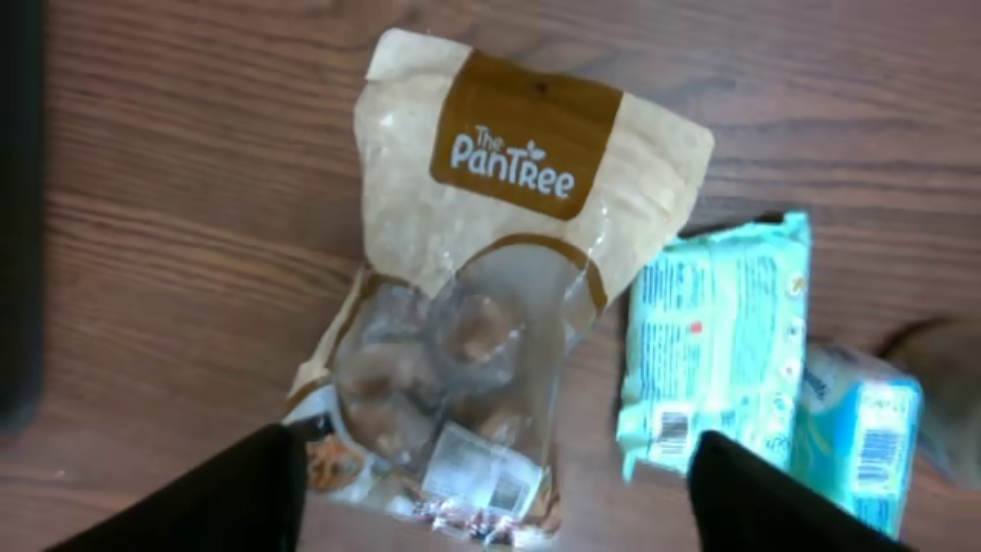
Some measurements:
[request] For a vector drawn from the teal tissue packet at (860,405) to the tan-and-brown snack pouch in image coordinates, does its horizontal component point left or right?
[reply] Left
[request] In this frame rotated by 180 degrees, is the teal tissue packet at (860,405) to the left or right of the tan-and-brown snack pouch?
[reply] Left
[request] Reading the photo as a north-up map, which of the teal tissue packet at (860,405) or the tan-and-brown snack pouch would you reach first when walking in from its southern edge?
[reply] The teal tissue packet
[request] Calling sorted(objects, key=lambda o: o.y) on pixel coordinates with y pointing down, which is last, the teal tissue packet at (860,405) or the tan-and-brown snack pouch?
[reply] The teal tissue packet
